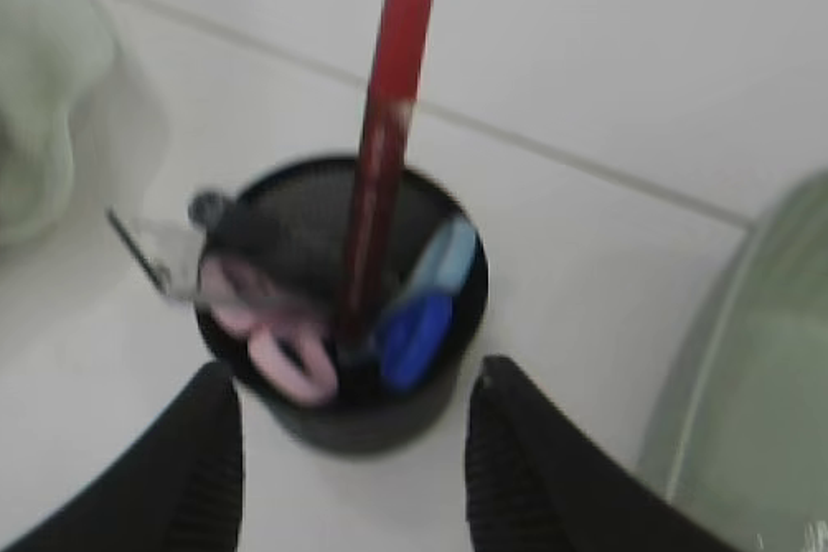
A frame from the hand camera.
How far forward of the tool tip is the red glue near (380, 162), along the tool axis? The red glue near (380, 162) lies ahead of the gripper tips, along the gripper axis, by 8.1 cm.
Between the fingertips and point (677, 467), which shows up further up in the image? In the image, the fingertips appear further up.
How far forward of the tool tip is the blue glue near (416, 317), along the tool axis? The blue glue near (416, 317) lies ahead of the gripper tips, along the gripper axis, by 7.7 cm.
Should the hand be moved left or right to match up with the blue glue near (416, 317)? To center on the blue glue near (416, 317), the arm must translate right.
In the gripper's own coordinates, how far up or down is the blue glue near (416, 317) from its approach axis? In the gripper frame, the vertical correction needed to align with the blue glue near (416, 317) is 3.7 cm down.
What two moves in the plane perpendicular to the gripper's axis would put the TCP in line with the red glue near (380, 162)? The horizontal and vertical correction to target the red glue near (380, 162) is 0.9 cm right and 0.5 cm up.
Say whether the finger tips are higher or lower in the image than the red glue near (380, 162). The finger tips are lower in the image.
